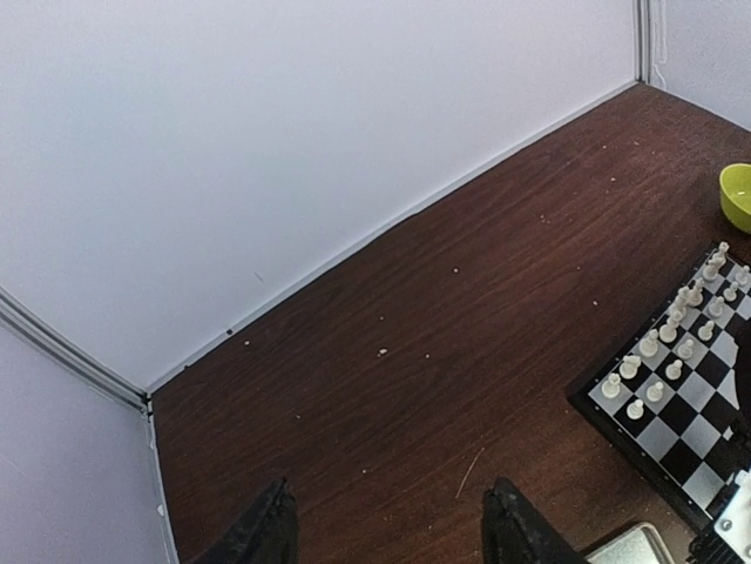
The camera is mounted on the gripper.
- Do you know how far the fingertips are from the board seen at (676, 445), in centimeters?
- Approx. 32.4 cm
- How do I reposition the tool tip sideways and up or down so it's aimed at the shiny metal tray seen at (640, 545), in centimeters?
- Right: 21.7 cm and down: 21.1 cm
- Along the approach vector, what's the offset from the TCP to the shiny metal tray, in centimeters?
- Approx. 7.2 cm
